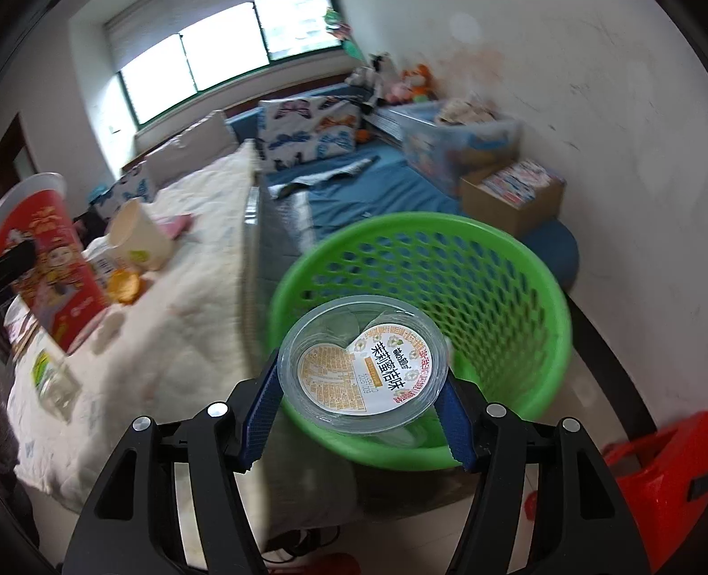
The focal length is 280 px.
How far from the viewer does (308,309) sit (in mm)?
287

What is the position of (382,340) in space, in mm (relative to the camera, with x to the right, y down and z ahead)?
(12, 23, 117)

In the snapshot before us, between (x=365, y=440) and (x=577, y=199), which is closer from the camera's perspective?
(x=365, y=440)

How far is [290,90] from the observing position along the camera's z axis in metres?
1.542

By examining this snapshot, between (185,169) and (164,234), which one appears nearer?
(164,234)

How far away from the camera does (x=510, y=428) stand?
0.209 feet

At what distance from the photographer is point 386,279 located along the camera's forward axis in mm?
361

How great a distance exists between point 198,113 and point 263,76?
626mm

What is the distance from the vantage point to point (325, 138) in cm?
130.9

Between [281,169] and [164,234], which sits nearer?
[164,234]

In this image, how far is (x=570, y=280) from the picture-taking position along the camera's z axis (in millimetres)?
639

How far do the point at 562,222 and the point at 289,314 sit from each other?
0.832 m

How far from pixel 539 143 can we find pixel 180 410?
985mm

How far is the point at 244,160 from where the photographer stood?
1.617 ft

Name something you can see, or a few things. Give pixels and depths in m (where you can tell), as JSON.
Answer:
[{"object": "red stool", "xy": [658, 480]}, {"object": "cardboard box", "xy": [511, 194], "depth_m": 0.642}, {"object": "clear round jelly cup", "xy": [363, 363]}, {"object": "green perforated basket", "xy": [488, 283], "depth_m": 0.299}]

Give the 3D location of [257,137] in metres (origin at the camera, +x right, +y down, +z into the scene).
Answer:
(-0.574, -0.891, 1.394)

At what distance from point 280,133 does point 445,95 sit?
0.901 metres

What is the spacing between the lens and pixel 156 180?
4.321ft
